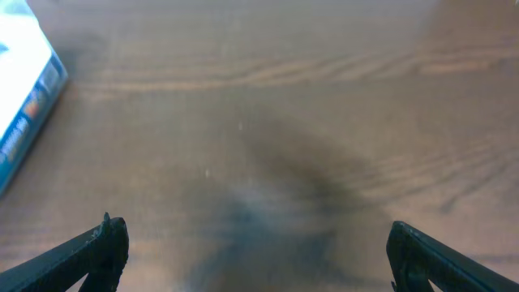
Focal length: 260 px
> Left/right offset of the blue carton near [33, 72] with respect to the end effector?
Left by 0.230 metres
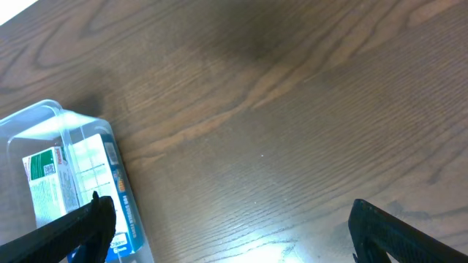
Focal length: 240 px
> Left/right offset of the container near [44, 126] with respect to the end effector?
Left by 0.263 metres
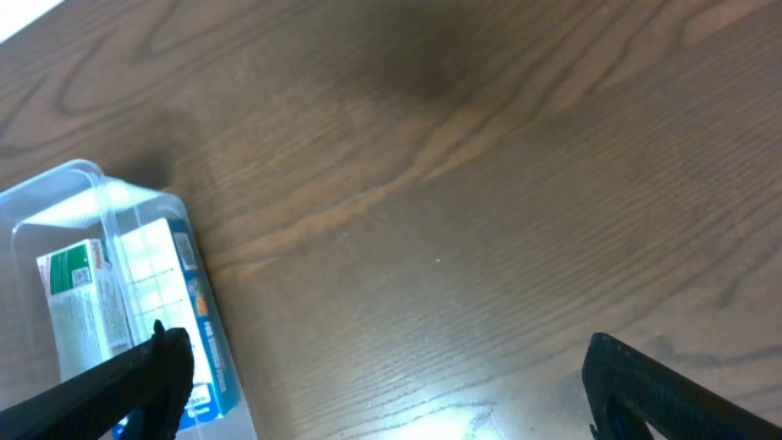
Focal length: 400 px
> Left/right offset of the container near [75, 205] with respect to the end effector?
Left by 0.259 metres
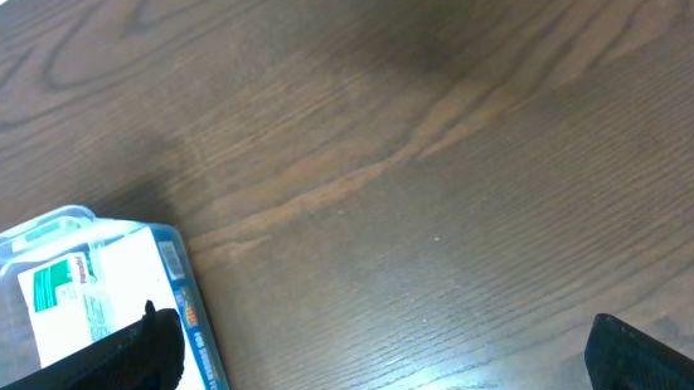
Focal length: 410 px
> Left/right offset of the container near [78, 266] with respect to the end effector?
Left by 0.235 metres
